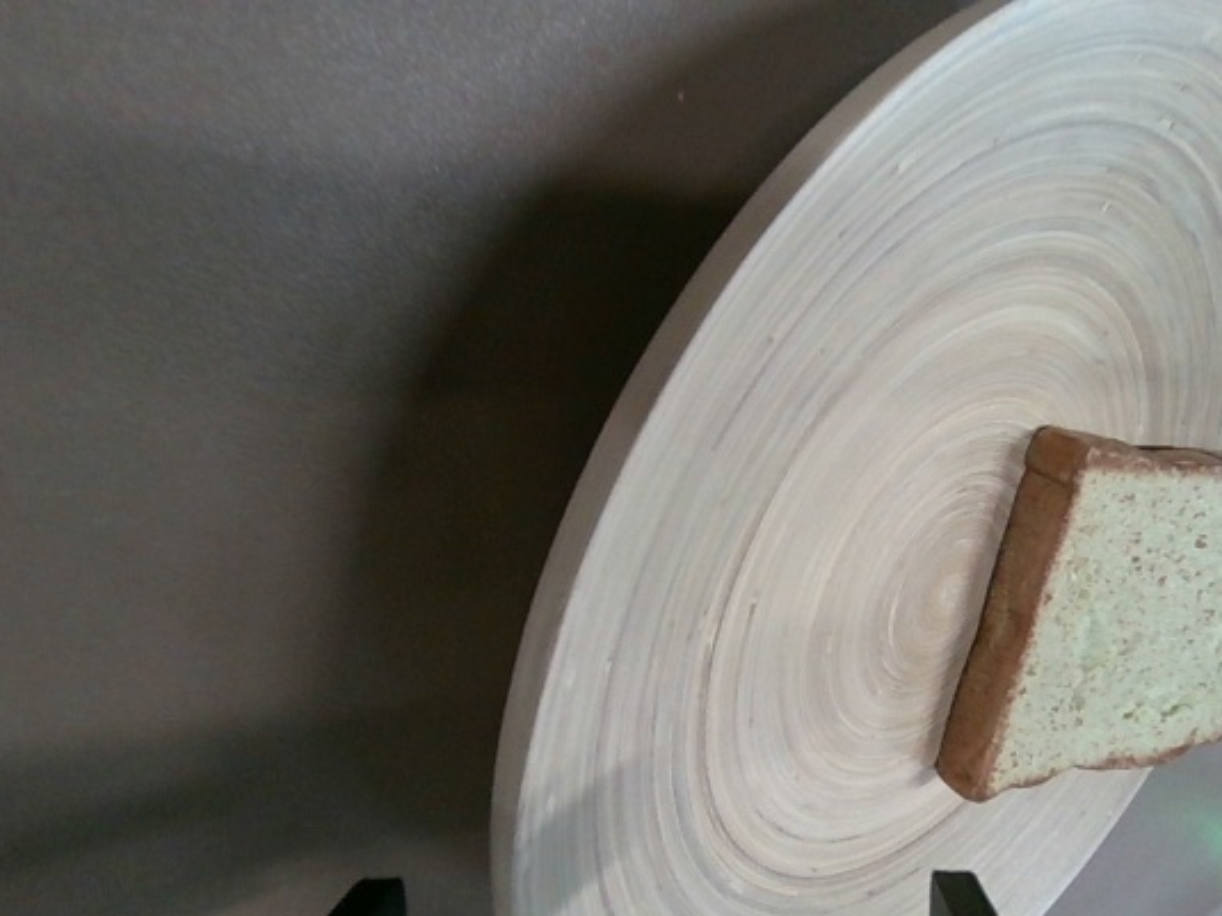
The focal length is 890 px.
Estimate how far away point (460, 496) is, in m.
0.156
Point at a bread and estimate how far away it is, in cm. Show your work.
Location: (1161, 572)
Endpoints: (1101, 768), (1196, 451)
Span in the image = sqrt((1196 - 1101)^2 + (768 - 451)^2) = 331 px
Actual span ≈ 10.9 cm
Distance from the camera = focal length * actual span / span in the image = 890 * 10.9 / 331 = 29.3 cm
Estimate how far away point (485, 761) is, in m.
0.185
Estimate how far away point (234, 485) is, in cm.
13.1
